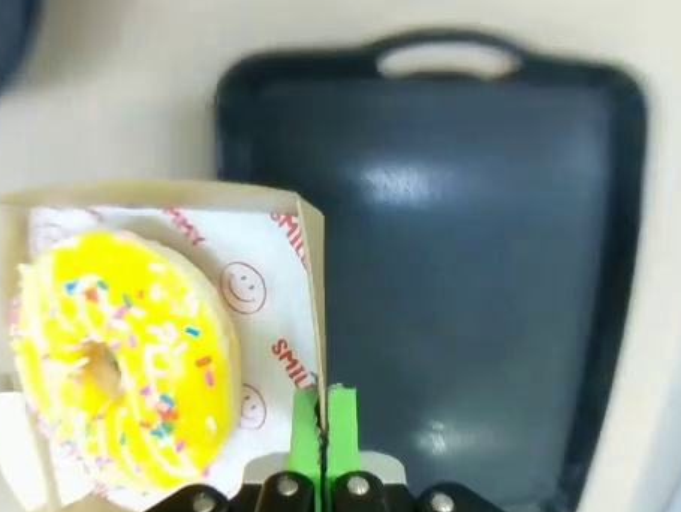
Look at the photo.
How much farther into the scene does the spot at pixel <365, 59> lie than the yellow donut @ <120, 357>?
approx. 155 mm
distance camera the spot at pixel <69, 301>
approx. 159 mm
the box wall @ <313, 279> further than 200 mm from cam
no
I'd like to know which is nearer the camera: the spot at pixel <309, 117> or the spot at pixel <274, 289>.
the spot at pixel <274, 289>
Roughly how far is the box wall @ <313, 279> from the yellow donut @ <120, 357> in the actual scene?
approx. 65 mm
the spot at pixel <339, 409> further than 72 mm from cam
yes
